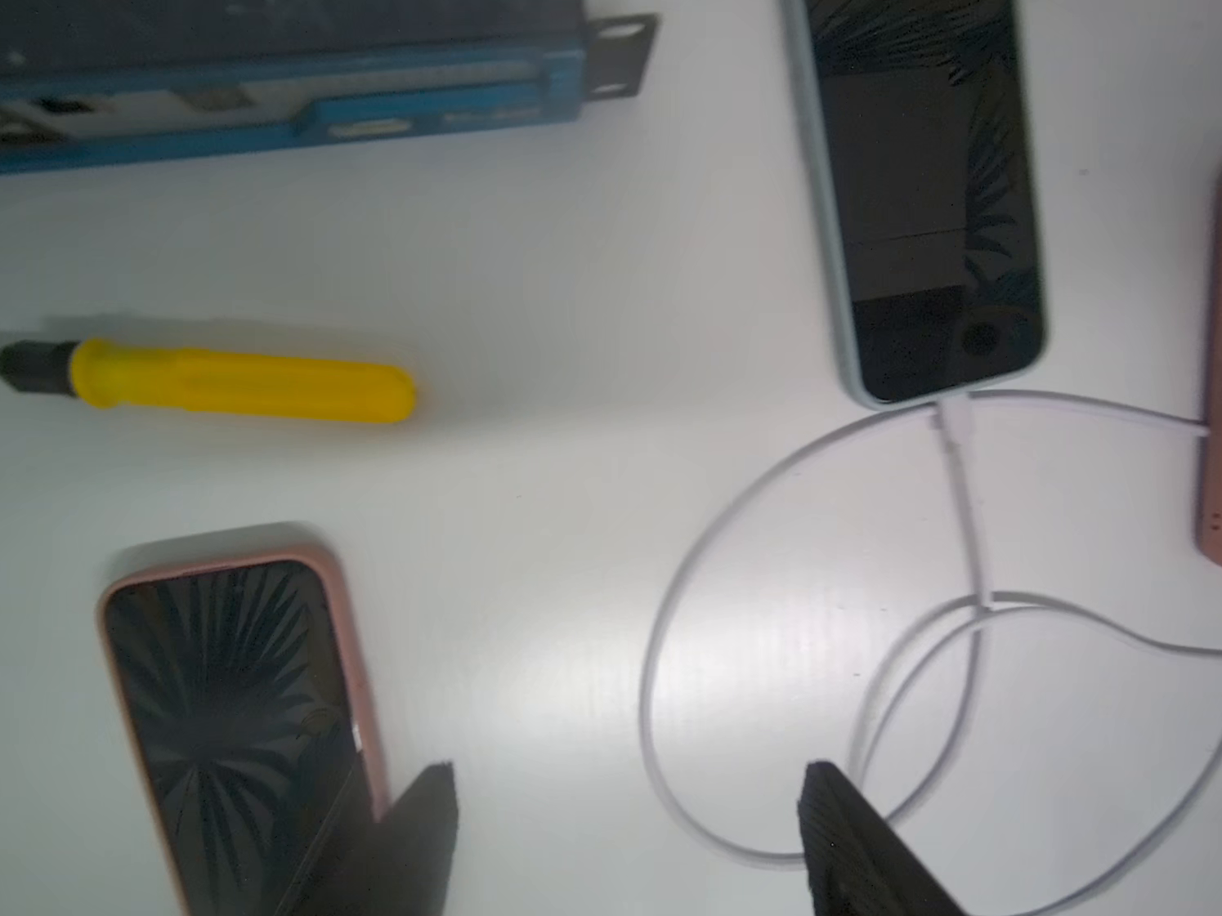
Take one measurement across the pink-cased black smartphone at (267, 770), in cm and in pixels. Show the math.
Actual size ≈ 11.3 cm
Endpoints: (209, 563), (301, 887)
Size in the image = √((301 - 209)² + (887 - 563)²) = 337 px
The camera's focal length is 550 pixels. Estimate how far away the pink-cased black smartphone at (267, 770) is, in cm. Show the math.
Depth = focal length × actual size / size in the image = 550 × 11.3 / 337 = 18.4 cm
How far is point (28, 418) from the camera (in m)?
0.175
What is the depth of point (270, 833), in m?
0.192
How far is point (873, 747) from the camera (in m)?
0.222
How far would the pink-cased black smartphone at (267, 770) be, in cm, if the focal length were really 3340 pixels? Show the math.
Depth = focal length × actual size / size in the image = 3340 × 11.3 / 337 = 112.0 cm
